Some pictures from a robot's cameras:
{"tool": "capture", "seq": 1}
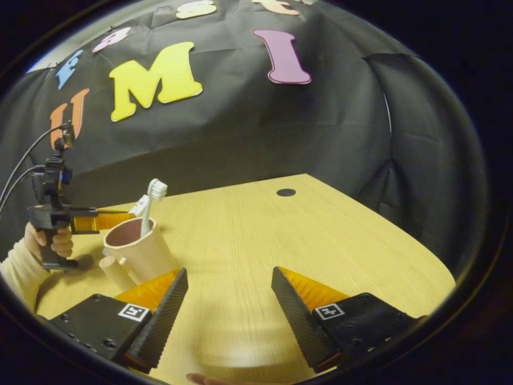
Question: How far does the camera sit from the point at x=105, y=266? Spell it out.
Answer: Ten centimetres

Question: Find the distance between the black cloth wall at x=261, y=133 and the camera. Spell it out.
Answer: Fifty-three centimetres

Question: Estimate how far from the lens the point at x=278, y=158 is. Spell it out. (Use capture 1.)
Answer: Fifty-eight centimetres

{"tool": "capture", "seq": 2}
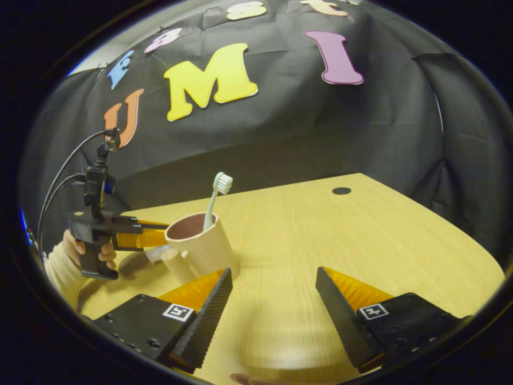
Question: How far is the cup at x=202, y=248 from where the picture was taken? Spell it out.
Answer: Eighteen centimetres

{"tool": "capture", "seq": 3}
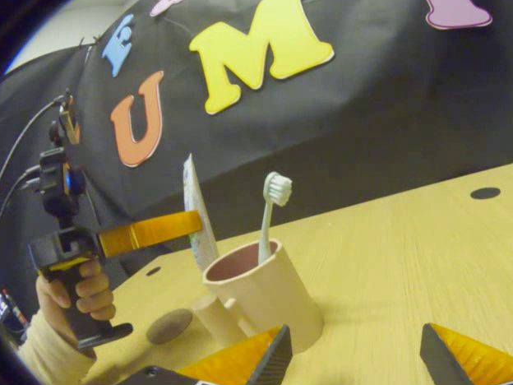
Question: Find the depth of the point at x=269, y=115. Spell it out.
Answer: Fifty-nine centimetres

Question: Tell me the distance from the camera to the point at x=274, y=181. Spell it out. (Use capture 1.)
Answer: Fifty-nine centimetres

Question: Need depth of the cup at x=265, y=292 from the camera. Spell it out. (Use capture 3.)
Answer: Nineteen centimetres

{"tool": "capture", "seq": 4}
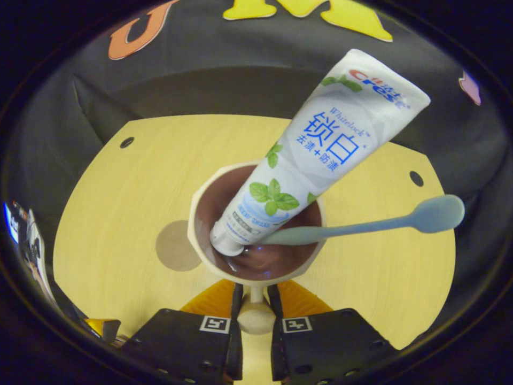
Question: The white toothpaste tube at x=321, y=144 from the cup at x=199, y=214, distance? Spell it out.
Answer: Eight centimetres

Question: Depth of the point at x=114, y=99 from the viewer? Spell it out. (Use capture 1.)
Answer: Thirty-seven centimetres

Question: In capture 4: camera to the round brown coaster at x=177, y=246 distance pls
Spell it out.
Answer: Nineteen centimetres

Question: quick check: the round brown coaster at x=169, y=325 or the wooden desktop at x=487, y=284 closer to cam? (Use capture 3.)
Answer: The wooden desktop

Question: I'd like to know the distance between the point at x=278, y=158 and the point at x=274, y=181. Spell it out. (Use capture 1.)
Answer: Nine centimetres

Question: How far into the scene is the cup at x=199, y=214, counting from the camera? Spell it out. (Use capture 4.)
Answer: Nine centimetres

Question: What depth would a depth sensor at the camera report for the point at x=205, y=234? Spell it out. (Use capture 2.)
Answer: Eighteen centimetres

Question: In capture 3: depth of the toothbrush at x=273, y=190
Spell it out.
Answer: Nineteen centimetres

